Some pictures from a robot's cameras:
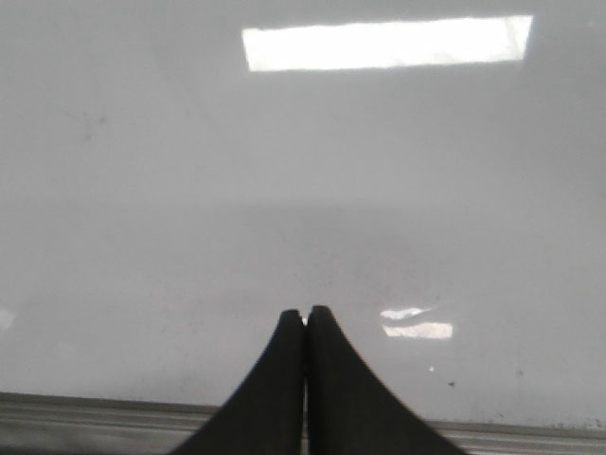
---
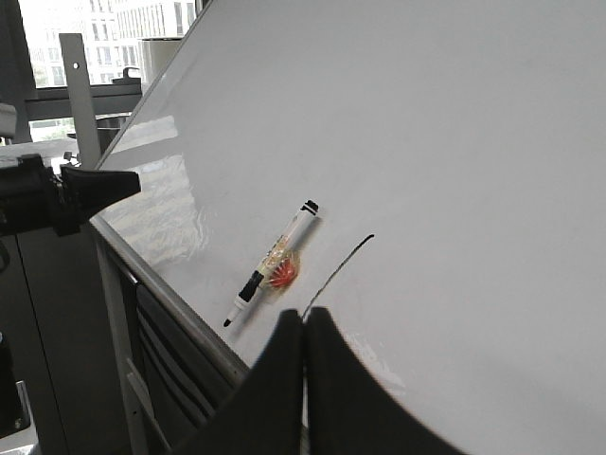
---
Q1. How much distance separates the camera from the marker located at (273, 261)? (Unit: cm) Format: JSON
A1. {"answer_cm": 43}

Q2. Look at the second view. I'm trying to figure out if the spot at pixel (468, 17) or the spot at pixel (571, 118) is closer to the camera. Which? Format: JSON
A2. {"answer": "spot at pixel (571, 118)"}

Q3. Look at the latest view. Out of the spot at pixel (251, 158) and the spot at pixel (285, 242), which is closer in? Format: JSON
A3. {"answer": "spot at pixel (285, 242)"}

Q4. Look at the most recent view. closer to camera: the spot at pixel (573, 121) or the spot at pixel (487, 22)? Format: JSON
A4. {"answer": "spot at pixel (573, 121)"}

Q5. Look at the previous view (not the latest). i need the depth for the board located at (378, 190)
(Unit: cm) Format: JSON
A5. {"answer_cm": 19}

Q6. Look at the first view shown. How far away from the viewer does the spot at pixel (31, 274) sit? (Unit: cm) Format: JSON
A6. {"answer_cm": 20}

